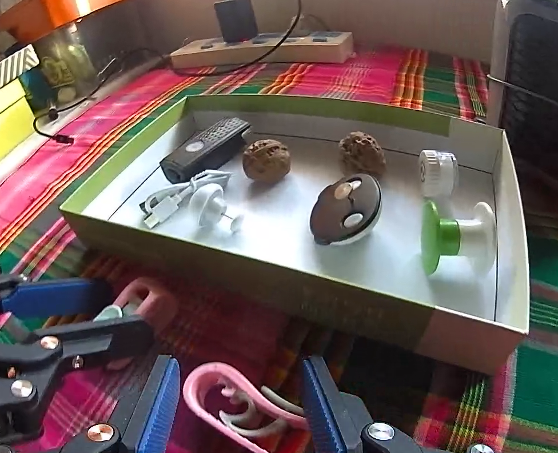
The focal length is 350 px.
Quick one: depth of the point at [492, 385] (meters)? The point at [492, 385] lies at roughly 0.115 meters from the camera.
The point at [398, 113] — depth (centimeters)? The z-distance from the camera to the point at [398, 113] is 21.3 centimeters.
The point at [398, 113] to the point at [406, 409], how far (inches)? Straight-line distance, the point at [398, 113] to the point at [406, 409]: 6.9 inches.
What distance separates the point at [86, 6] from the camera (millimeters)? The distance between the lens and the point at [86, 6] is 407 millimeters.
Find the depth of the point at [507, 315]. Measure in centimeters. Relative to the camera, the point at [507, 315] sits at a depth of 12.0 centimeters.
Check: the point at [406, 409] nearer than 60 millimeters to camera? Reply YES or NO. NO
